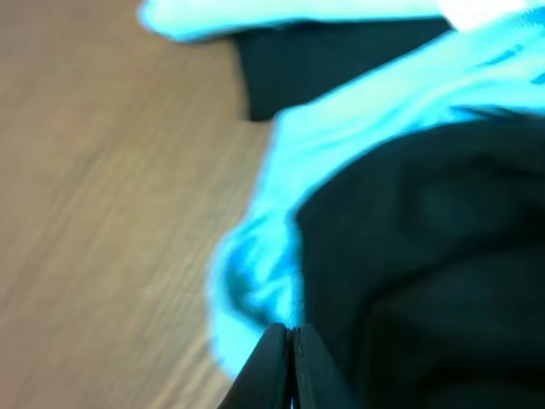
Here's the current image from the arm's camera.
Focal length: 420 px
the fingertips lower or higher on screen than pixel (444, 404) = higher
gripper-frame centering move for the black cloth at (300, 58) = right by 5 mm and up by 44 mm
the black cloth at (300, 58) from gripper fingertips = 161 mm
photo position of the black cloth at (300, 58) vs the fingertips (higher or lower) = higher
